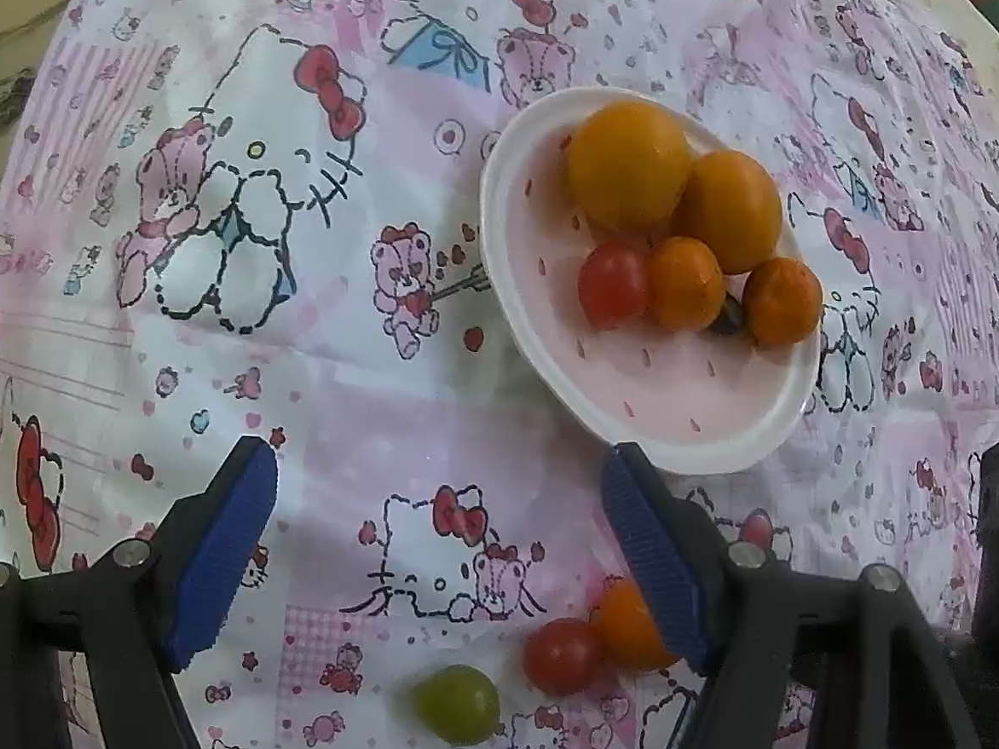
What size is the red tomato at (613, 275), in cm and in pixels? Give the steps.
Real span ≈ 3.8 cm
Edge pixels: (613, 239), (613, 329)
Apparent span = 329 - 239 = 90 px
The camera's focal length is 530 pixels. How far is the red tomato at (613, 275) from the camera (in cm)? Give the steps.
Depth = focal length * real span / apparent span = 530 * 3.8 / 90 = 22.4 cm
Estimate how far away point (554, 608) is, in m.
0.181
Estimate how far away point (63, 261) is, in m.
0.188
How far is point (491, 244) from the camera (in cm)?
19.8
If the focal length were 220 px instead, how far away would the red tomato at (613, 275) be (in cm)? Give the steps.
Depth = focal length * real span / apparent span = 220 * 3.8 / 90 = 9.3 cm
